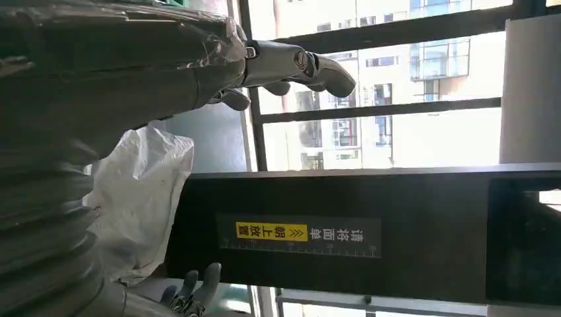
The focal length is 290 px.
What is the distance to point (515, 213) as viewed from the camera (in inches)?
9.84

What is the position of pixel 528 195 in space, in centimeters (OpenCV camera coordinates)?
(21.1, 2.9, 24.6)

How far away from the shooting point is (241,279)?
35.0 cm

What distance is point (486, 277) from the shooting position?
261 mm

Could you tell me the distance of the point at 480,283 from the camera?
0.863 feet

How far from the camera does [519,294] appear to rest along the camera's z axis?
255 millimetres

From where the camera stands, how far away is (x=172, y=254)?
1.247 ft

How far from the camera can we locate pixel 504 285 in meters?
0.26

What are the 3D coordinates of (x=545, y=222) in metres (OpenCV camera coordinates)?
(0.225, 0.052, 0.245)

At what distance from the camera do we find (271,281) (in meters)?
0.34

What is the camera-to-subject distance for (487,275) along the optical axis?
261mm
